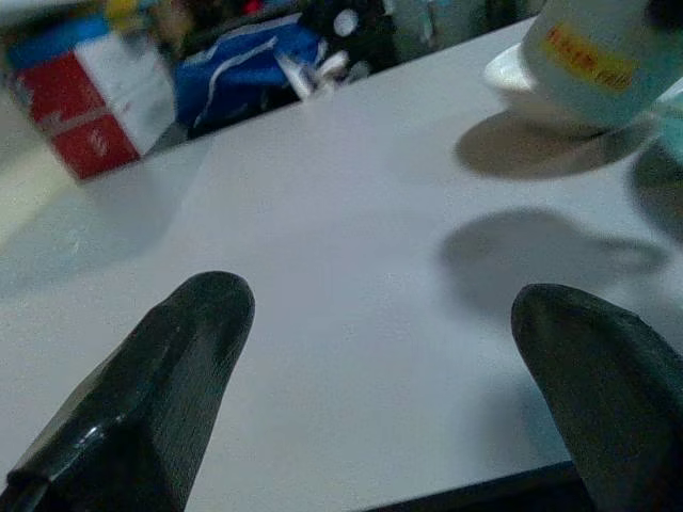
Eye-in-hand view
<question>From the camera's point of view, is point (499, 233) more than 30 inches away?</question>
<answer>No.</answer>
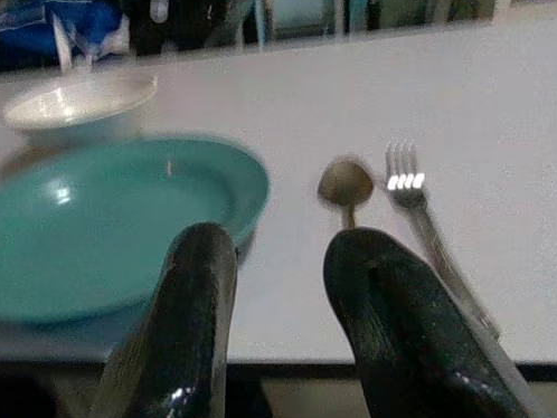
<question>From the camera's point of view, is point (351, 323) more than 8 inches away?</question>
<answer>No.</answer>
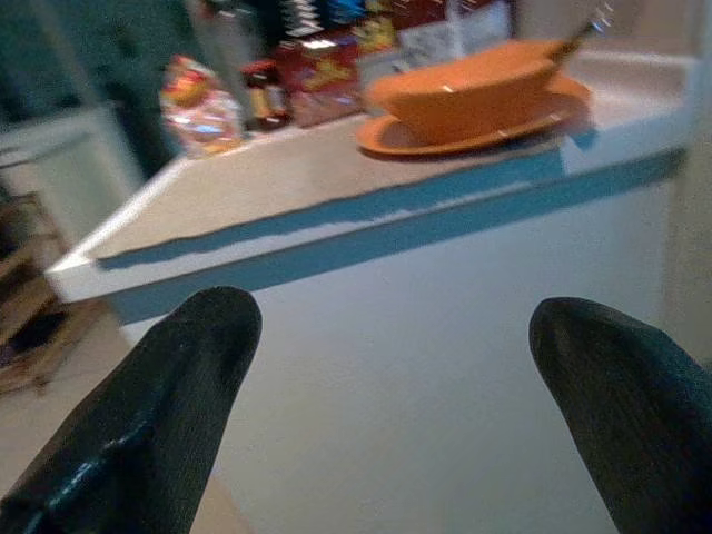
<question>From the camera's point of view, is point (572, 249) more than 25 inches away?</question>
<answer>No.</answer>
